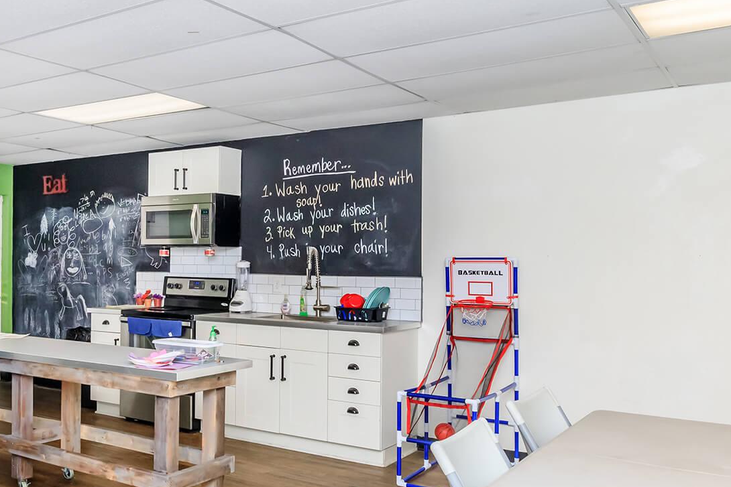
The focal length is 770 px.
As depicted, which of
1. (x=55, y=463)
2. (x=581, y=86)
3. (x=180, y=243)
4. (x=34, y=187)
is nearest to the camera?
(x=55, y=463)

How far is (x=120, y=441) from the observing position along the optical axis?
403 cm

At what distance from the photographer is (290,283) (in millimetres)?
6211

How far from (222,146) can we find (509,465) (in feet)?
14.0

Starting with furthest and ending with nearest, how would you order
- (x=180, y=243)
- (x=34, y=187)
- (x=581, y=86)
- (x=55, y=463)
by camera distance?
(x=34, y=187) → (x=180, y=243) → (x=581, y=86) → (x=55, y=463)

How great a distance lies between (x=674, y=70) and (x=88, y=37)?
3.09 meters

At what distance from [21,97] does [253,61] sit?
65.6 inches

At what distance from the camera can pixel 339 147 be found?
5979 millimetres

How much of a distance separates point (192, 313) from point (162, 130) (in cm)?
145

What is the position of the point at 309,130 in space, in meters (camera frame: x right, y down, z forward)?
(-0.46, -0.86, 6.01)

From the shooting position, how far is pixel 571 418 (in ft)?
17.3

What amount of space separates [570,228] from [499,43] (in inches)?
70.1

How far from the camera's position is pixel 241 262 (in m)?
6.35

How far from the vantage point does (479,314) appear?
5529 mm

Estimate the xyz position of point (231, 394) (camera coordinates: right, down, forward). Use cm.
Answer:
(-103, 115, 573)

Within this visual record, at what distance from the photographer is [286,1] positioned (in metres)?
3.14

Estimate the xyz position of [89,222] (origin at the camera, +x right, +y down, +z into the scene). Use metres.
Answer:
(-2.69, -0.21, 7.15)

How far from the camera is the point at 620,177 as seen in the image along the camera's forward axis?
5.19 metres

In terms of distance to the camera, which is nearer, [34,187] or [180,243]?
[180,243]

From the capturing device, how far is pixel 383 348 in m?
5.20

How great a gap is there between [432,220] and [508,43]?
77.8 inches

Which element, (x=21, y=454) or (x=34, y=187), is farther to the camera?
(x=34, y=187)

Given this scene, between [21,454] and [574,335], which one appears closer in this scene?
[21,454]
